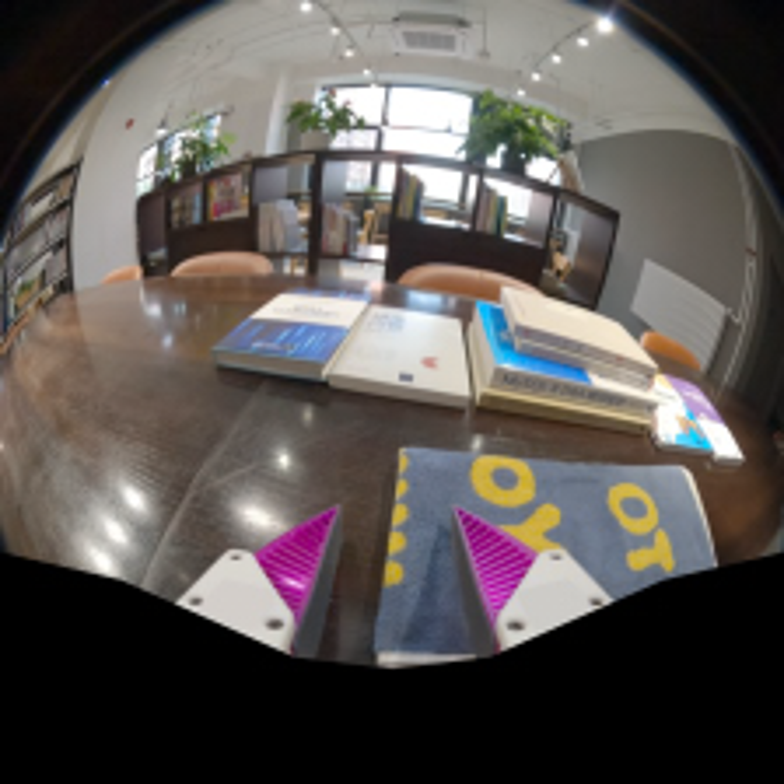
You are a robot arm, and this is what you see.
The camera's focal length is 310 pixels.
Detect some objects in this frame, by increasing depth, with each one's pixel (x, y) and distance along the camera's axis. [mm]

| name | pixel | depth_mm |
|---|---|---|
| gray towel | [631, 530] | 173 |
| blue and white book | [509, 369] | 300 |
| cream book | [498, 400] | 313 |
| white book | [575, 330] | 325 |
| blue and white book | [295, 334] | 356 |
| white book | [407, 355] | 361 |
| orange chair | [484, 285] | 691 |
| orange chair | [215, 264] | 724 |
| dark wooden bookshelf | [446, 232] | 1230 |

